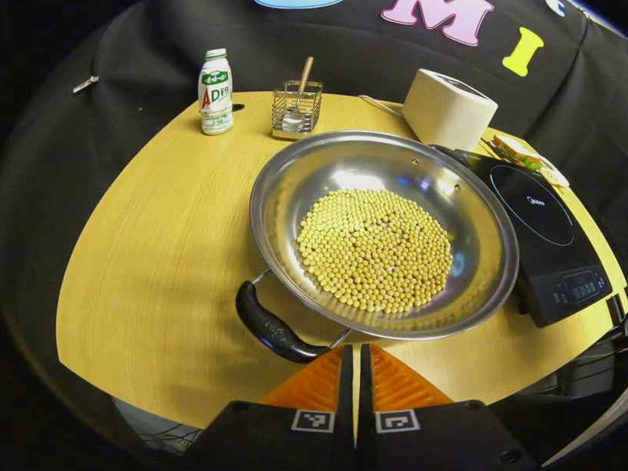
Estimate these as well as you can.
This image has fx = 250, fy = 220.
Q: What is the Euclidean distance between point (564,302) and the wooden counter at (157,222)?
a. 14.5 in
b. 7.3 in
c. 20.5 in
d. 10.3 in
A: c.
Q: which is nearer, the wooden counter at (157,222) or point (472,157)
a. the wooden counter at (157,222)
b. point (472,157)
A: a.
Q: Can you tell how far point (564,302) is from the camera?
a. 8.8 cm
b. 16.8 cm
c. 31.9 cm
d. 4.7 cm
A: b.
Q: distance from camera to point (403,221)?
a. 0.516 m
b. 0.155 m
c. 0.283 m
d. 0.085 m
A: c.
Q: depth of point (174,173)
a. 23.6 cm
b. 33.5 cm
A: b.
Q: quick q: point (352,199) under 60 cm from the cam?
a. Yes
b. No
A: a.
